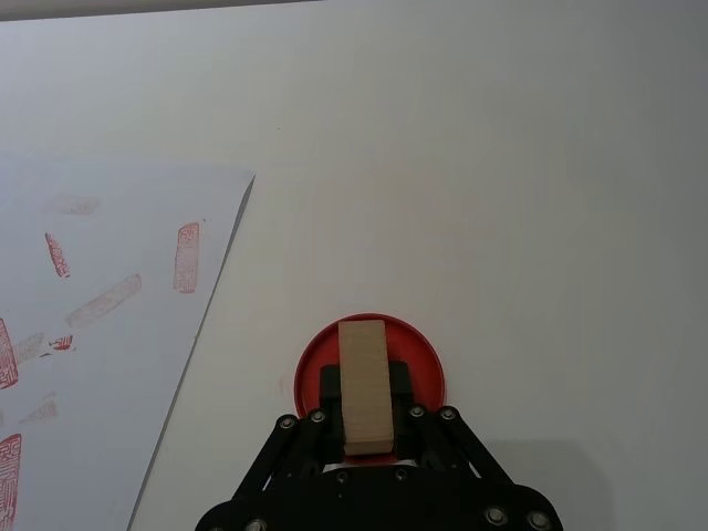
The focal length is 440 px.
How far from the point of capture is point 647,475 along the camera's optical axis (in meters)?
0.164

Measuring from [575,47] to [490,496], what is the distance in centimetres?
27.8

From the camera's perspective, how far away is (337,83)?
0.925ft

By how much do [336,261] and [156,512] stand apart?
0.440ft

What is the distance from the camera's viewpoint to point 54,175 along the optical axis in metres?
0.273

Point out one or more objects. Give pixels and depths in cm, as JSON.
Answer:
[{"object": "stamp", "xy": [365, 385], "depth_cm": 15.6}]

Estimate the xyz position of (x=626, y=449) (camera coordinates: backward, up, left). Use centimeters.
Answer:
(-16.8, -7.2, -10.9)

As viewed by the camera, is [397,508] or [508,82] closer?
[397,508]

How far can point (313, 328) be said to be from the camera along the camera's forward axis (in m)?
0.207

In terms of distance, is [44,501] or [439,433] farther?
[44,501]

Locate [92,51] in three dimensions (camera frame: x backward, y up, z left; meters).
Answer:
(-0.331, 0.165, 0.196)

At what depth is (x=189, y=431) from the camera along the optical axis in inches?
7.48

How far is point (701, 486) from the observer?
0.526 ft

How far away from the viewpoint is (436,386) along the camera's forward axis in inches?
7.25

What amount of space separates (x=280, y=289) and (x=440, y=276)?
8.0cm

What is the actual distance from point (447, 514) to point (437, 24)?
29.9 centimetres

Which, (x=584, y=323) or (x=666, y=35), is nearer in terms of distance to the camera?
(x=584, y=323)

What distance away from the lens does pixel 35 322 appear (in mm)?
224
